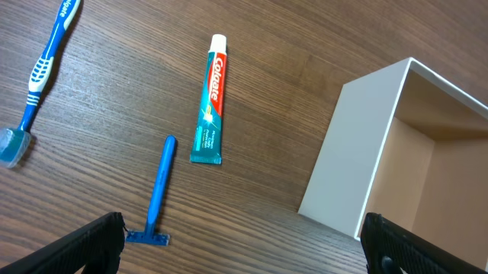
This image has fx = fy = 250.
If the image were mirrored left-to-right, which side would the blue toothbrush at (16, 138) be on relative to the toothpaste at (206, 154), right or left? right
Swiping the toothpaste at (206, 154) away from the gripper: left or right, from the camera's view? left
